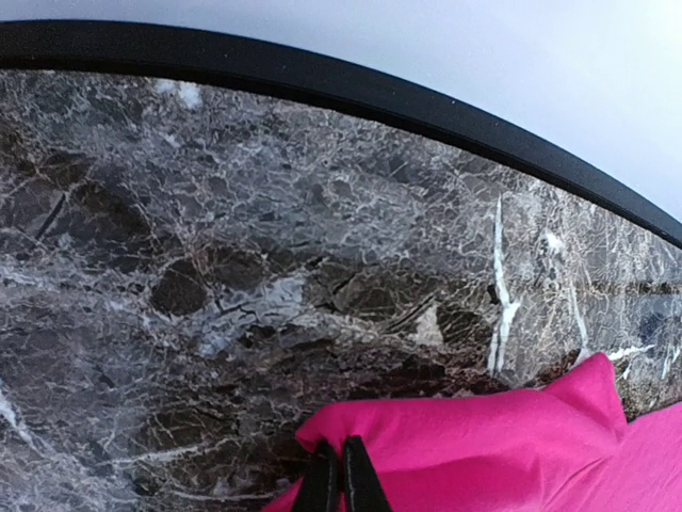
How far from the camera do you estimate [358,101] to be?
5.37 inches

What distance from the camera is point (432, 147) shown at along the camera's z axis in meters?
0.131

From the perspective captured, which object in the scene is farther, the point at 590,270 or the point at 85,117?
the point at 590,270

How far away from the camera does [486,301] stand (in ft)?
0.443

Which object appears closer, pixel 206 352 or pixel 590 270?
pixel 206 352

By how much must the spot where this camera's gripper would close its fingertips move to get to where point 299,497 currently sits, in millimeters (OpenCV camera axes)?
(-9, -5, -29)

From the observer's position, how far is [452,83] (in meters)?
0.146

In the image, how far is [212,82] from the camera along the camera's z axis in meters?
0.119

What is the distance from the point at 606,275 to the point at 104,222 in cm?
23.3

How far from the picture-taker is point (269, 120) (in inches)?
4.47

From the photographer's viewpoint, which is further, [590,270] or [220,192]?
[590,270]

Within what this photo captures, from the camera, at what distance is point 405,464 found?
0.354 feet

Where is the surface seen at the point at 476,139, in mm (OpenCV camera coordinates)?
(66, -54, 153)

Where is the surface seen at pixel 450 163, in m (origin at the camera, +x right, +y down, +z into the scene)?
(0.046, -0.036, 0.133)

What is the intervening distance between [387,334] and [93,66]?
0.488 ft

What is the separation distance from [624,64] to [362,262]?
136 millimetres

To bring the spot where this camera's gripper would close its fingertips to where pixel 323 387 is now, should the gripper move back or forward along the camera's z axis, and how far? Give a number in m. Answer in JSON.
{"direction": "forward", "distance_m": 0.022}

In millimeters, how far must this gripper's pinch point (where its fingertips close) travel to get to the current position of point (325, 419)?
11

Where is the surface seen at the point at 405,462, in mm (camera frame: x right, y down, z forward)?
(25, 68, 107)

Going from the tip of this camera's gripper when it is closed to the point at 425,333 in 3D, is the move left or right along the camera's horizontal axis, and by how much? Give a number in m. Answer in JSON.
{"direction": "right", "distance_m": 0.031}

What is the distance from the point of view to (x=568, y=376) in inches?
5.64

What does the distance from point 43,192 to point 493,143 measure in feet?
0.604

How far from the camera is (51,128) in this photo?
0.091 meters

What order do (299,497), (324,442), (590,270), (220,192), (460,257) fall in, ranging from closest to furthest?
(299,497)
(324,442)
(220,192)
(460,257)
(590,270)

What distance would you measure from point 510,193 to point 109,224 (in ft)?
0.500

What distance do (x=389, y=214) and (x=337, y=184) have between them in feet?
0.069

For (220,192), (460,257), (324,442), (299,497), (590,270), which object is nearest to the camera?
(299,497)
